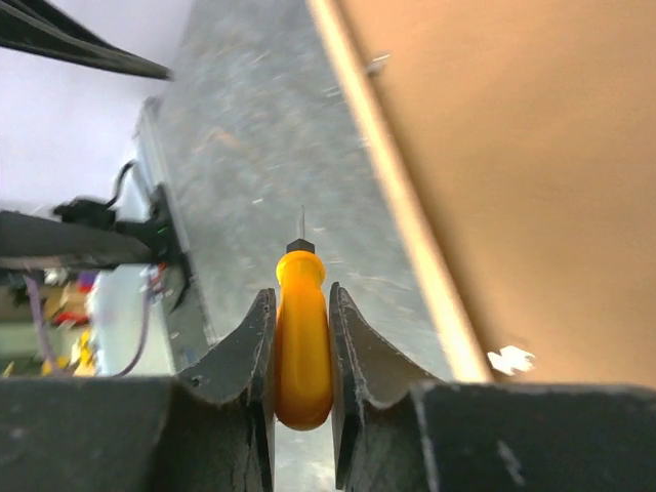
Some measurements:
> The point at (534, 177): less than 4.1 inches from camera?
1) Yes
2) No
2
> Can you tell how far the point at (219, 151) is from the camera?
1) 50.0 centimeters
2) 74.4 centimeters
1
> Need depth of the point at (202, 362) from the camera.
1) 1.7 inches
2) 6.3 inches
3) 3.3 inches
3
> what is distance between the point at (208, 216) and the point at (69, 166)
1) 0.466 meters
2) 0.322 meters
1
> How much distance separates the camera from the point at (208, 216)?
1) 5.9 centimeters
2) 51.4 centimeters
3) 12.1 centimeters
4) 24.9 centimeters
2
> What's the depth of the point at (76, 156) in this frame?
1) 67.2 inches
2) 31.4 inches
2
